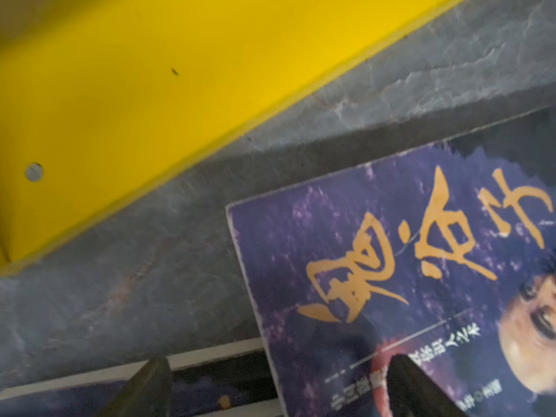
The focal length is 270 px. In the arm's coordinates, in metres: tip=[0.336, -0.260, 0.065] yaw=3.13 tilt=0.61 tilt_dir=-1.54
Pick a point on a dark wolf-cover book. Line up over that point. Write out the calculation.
Dark wolf-cover book: pixel (48, 413)
Spot straight below the gripper: (270, 374)
Error right in the image ≈ -0.107 m
Error up in the image ≈ -0.030 m
Image right, in the arm's axes = (cos(yaw), sin(yaw)) = (cos(3.13), sin(3.13)) = (-1.000, 0.012)
Image up, in the arm's axes = (-sin(yaw), cos(yaw)) = (-0.012, -1.000)
Move = error right × image right + error up × image up = -0.107 × (-1.000, 0.012) + (-0.030) × (-0.012, -1.000) = (0.107, 0.029) m
Target = tip + move = (0.336, -0.260) + (0.107, 0.029) = (0.443, -0.231) m
Length of the move = √(0.107² + 0.029²) = 0.111 m
Lined up to begin with (within 0.02 m)? 0.111 ≥ 0.02, so no
